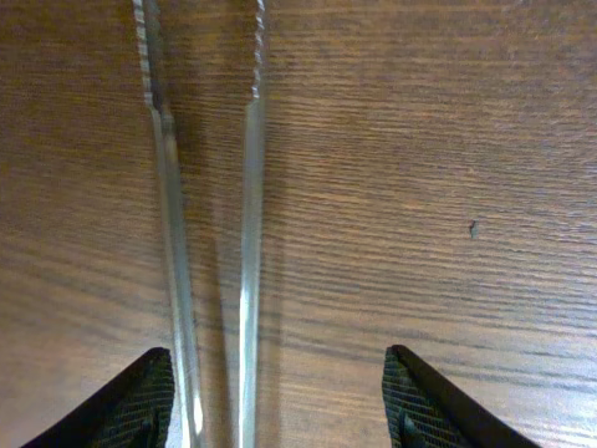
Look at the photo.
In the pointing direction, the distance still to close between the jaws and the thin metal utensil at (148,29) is 89 millimeters.
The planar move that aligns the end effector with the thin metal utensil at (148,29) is 47 millimeters to the left and 72 millimeters up.
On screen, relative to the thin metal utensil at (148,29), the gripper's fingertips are lower.
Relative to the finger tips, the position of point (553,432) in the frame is lower.
